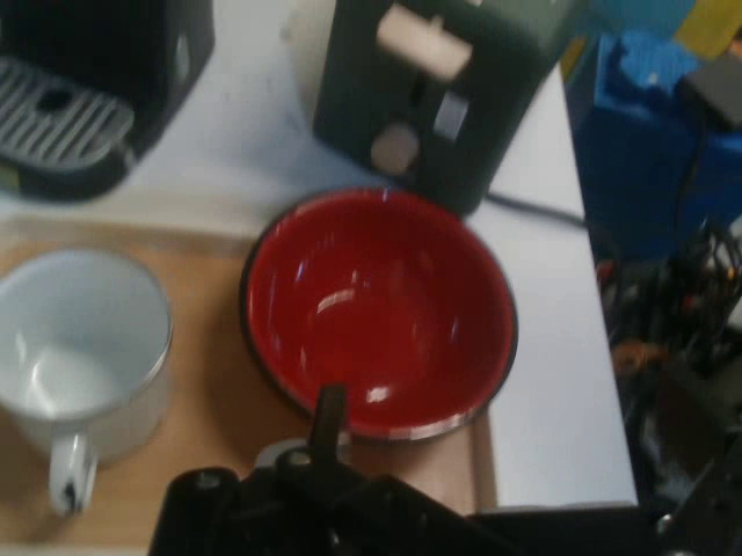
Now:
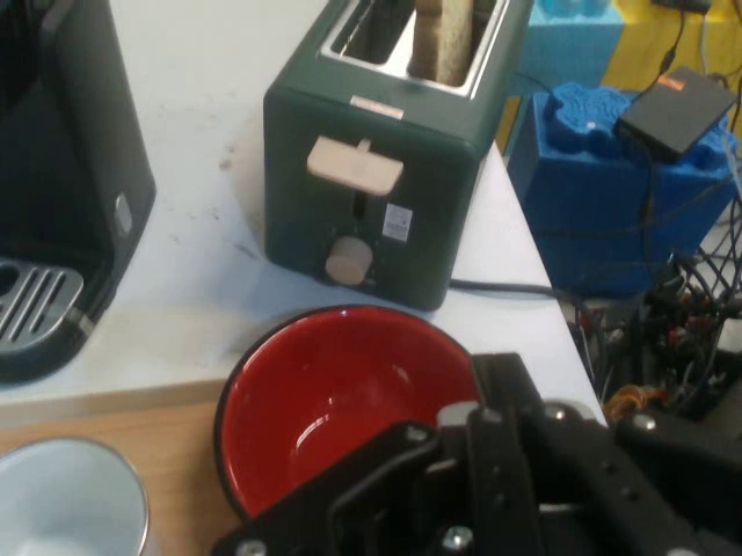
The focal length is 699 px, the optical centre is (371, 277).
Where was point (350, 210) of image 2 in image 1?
[407, 94]
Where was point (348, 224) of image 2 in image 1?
[402, 109]
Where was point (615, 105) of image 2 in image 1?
[680, 65]
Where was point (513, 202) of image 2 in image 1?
[565, 128]
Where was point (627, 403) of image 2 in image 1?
[626, 357]
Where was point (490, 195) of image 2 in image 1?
[543, 118]
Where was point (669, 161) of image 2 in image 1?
[721, 132]
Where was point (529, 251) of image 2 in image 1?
[571, 180]
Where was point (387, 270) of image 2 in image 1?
[431, 166]
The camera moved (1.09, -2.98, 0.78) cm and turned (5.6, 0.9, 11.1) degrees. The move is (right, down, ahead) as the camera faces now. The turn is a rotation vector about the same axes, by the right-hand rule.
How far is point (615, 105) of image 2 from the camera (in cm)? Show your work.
Match in image 1: (680, 65)
Lens distortion: small
Without the rotation = (680, 65) rotated by (-5.6, -0.9, -11.1) degrees = (620, 86)
Shift in y = 86 - 105 = -19 px
Pixels from centre = 86 - 277 = -191 px
Depth = (focal length * move down - pixels from centre * move ahead) / shift = (699 * (-2.98) - (-191) * 0.78) / (-19) = (-2083.02 - (-148.98)) / (-19) = -1934.04 / (-19) = 101.8 cm
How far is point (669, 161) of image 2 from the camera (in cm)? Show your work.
Match in image 1: (721, 132)
Lens distortion: small
Without the rotation = (721, 132) rotated by (-5.6, -0.9, -11.1) degrees = (674, 141)
Shift in y = 141 - 161 = -20 px
Pixels from centre = 141 - 277 = -136 px
Depth = (focal length * move down - pixels from centre * move ahead) / shift = (699 * (-2.98) - (-136) * 0.78) / (-20) = (-2083.02 - (-106.08)) / (-20) = -1976.94 / (-20) = 98.8 cm
